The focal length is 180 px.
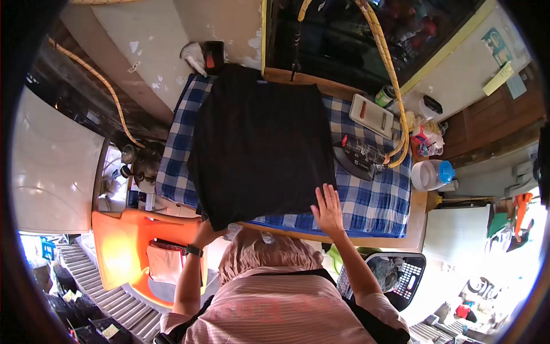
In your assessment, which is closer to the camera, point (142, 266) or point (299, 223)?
point (299, 223)

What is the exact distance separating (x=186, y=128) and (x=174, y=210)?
0.97m

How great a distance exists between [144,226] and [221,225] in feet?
2.00

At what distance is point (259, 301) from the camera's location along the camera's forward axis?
0.20 meters

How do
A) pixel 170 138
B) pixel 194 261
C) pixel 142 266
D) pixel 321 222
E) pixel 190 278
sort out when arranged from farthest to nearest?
pixel 142 266 > pixel 170 138 > pixel 321 222 > pixel 194 261 > pixel 190 278

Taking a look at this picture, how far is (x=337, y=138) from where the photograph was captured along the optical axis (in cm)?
63.5

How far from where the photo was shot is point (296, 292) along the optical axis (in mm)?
214

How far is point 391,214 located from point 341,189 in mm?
254

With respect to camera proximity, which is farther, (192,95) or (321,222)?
(192,95)

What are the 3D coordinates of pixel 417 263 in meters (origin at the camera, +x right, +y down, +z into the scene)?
(0.819, 0.588, 0.714)

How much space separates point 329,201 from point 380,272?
2.319ft

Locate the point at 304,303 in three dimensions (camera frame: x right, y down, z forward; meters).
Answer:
(0.032, 0.197, 0.196)

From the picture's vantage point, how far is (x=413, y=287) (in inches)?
26.13

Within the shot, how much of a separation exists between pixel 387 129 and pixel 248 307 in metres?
0.77

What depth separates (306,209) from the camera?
1.878ft

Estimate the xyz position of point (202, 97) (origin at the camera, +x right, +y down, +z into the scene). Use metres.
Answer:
(-0.314, -0.273, 0.609)

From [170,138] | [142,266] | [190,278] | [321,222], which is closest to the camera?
[190,278]

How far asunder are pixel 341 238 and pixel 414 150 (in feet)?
1.98

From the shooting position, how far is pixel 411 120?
0.61 m

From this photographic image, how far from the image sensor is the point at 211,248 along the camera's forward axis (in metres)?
1.33

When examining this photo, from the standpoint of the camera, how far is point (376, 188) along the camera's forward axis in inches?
24.14

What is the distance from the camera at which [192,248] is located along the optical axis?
429 mm
